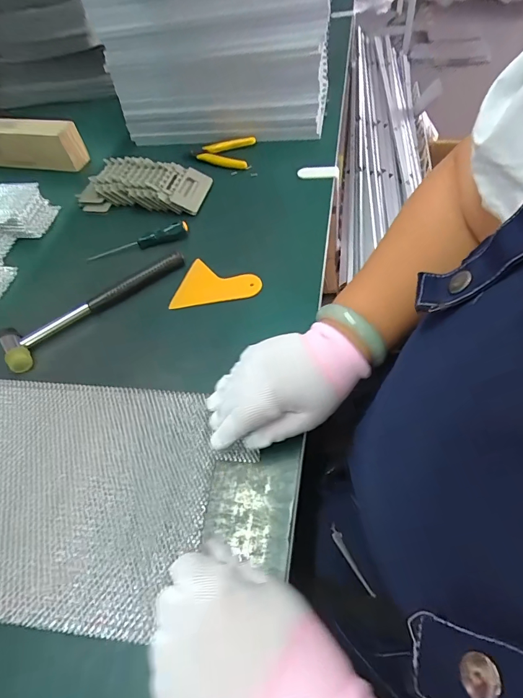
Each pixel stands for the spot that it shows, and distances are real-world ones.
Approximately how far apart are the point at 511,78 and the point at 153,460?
39.2 centimetres

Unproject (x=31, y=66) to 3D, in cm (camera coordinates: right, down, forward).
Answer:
(-53.8, -66.1, 90.9)

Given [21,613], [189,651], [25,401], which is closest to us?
[189,651]

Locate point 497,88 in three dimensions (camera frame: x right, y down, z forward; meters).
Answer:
(0.151, -0.166, 0.248)

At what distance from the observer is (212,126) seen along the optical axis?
0.648 metres

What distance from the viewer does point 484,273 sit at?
8.20 inches

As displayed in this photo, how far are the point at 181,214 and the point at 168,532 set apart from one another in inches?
16.78

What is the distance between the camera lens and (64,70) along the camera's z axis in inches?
35.33

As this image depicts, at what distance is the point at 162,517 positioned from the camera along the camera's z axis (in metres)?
0.329

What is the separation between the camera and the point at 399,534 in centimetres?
27.2

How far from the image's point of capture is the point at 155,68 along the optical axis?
0.604 m

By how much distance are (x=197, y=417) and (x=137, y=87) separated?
57.2cm

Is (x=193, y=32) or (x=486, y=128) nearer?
(x=486, y=128)

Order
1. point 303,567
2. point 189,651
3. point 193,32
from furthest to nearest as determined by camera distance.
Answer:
point 193,32 → point 303,567 → point 189,651

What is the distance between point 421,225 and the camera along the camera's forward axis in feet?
1.071

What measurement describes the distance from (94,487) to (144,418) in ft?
0.242

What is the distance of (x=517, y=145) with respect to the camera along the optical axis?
0.225 meters

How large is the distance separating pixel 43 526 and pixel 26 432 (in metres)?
0.099

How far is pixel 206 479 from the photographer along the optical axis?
13.54 inches

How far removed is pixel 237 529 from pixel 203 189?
47.7 cm

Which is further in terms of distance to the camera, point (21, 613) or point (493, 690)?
point (21, 613)

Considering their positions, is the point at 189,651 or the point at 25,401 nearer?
the point at 189,651

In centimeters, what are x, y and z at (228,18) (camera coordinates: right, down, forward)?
(-4.4, -44.8, 52.7)
